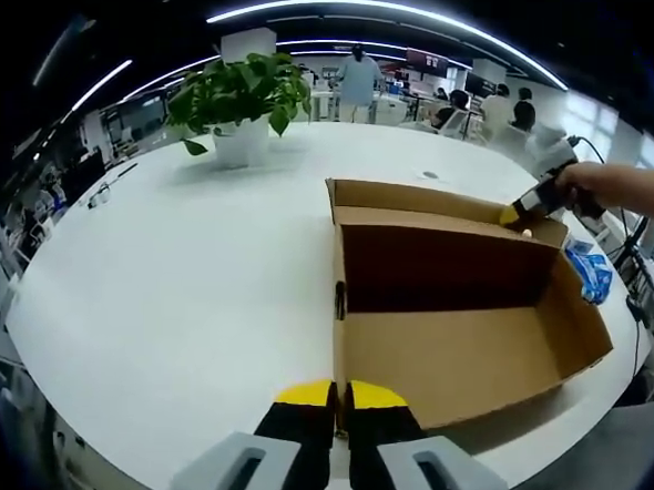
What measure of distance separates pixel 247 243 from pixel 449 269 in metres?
0.257

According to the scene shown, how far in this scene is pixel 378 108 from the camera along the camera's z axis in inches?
101.06

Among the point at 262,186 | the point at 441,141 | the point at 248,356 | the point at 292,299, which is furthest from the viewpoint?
the point at 441,141

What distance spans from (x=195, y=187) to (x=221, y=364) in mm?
432

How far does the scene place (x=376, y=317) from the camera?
0.690 ft

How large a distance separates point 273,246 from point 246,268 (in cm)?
5.0

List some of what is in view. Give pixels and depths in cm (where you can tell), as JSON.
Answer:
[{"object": "potted plant", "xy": [241, 101], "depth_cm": 39.0}, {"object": "blue packet", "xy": [590, 269]}, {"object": "shoe box", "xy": [453, 351], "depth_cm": 17.7}]

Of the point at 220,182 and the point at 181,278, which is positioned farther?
the point at 220,182

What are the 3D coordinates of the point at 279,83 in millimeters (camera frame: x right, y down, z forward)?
(-111, -368, 429)

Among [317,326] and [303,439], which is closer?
[303,439]

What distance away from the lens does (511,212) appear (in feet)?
0.964

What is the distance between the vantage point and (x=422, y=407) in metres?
0.139

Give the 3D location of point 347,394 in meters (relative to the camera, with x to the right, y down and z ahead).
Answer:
(0.008, 0.066, 0.089)

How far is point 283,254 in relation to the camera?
298 millimetres

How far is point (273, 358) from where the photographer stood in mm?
192

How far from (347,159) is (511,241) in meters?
0.458

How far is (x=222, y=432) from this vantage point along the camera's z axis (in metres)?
0.134

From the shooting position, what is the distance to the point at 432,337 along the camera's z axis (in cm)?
19.1
